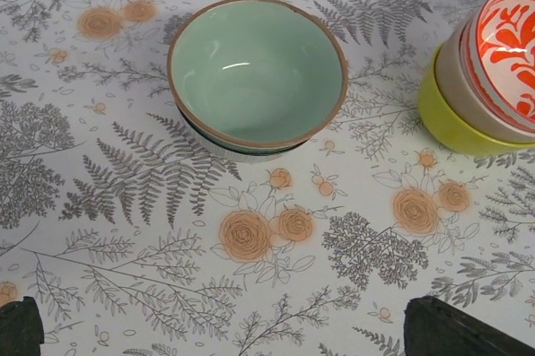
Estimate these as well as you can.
Lateral shift needed to align the end effector with the mint green bowl at (255, 58), in centimetres? Roughly is fine.

right by 3 centimetres

Does reaching the yellow-green bowl at (459, 136) mean moving the hand left or right?

right

how to center the jaws on the red-patterned bowl at (527, 49)? left or right, up or down, how much
Measure in centimetres. Roughly is fine.

right by 26 centimetres, up by 4 centimetres

would 10 centimetres of forward travel leave the gripper short of the yellow-green bowl at (459, 136)
Write 1 for yes and 0 for no.

1

